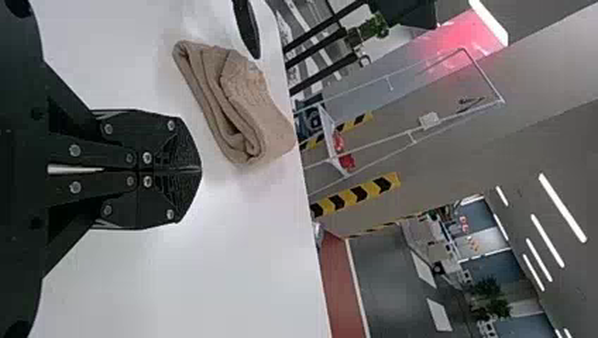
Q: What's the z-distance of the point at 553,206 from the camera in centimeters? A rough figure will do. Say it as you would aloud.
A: five hundred forty-nine centimetres
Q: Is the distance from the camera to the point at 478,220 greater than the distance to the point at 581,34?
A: yes
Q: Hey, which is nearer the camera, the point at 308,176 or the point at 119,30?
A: the point at 119,30
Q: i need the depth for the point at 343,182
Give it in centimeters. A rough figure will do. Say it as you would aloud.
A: two hundred thirty-nine centimetres
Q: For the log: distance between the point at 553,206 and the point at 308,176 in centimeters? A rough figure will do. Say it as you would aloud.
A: five hundred thirty-nine centimetres
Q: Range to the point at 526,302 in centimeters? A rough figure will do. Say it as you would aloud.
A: one thousand one hundred thirty-six centimetres
